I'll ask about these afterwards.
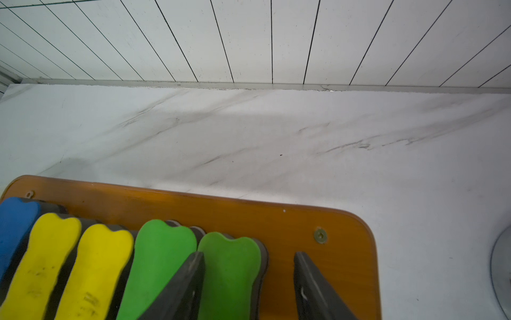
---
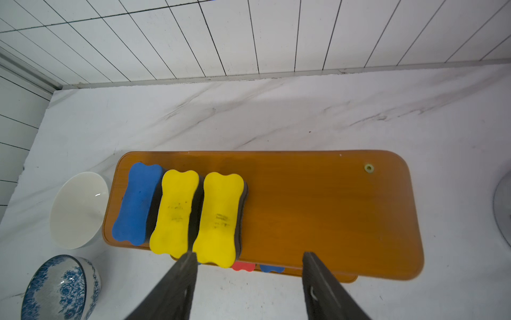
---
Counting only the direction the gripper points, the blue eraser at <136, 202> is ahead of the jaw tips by 3.0 inches.
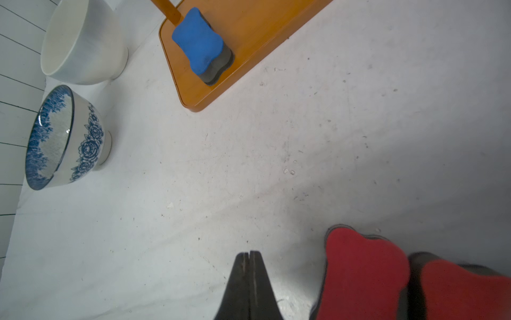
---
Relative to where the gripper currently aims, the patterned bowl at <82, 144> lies 7.4 inches left and 0.5 inches up.
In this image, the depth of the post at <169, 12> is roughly 8.2 inches.
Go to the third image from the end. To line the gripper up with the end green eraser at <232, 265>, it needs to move 0.3 inches left.
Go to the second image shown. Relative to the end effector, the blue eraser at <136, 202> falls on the left.
